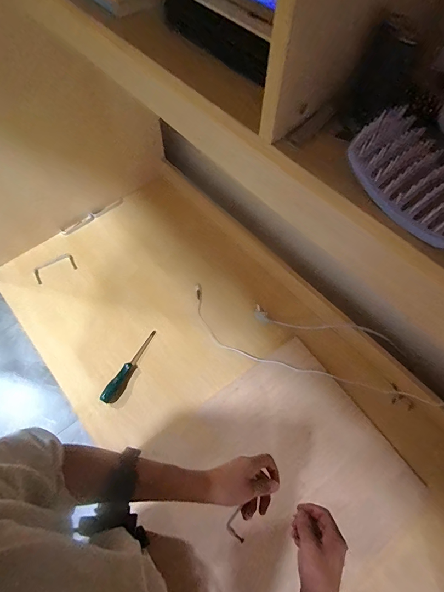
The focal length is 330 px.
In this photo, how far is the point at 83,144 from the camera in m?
1.01

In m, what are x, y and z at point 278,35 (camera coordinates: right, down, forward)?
(0.042, -0.195, 0.251)

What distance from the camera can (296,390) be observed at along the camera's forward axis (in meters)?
0.74

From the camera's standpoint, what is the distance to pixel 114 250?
3.022ft

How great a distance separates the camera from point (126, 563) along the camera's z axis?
269 millimetres

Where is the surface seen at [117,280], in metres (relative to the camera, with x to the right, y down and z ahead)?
(-0.276, -0.041, 0.884)

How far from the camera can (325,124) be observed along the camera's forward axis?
0.32 meters

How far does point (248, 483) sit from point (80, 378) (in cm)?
46.3

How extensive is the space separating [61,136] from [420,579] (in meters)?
1.32

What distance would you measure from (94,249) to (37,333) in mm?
266

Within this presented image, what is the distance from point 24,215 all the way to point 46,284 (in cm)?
33.7

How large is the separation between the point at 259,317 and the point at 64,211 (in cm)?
76.5

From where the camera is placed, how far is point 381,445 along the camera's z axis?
694 millimetres

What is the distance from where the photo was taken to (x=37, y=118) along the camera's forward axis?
2.950 feet

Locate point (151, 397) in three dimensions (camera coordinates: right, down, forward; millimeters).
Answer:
(-159, 228, 750)

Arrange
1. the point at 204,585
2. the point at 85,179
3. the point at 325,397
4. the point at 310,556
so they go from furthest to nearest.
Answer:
the point at 85,179 → the point at 325,397 → the point at 204,585 → the point at 310,556

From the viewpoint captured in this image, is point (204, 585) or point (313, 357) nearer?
point (204, 585)

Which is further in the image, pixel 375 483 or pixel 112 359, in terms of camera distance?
pixel 112 359

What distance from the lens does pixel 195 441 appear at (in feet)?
2.28

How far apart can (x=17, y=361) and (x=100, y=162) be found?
1008mm

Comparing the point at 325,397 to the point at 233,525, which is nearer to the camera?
the point at 233,525

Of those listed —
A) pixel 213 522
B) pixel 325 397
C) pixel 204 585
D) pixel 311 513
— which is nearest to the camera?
pixel 311 513

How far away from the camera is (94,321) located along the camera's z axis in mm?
839
